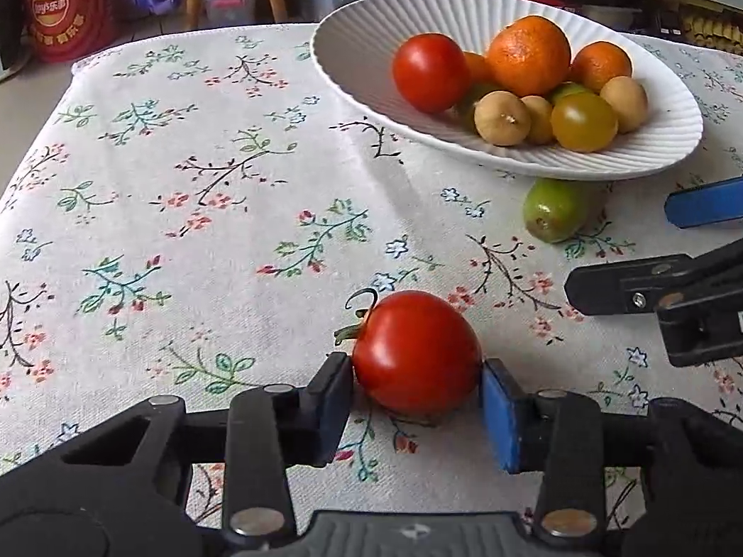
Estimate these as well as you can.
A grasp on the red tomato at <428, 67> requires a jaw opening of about 3.4 cm.
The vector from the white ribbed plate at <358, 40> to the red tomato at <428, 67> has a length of 6.6 cm.
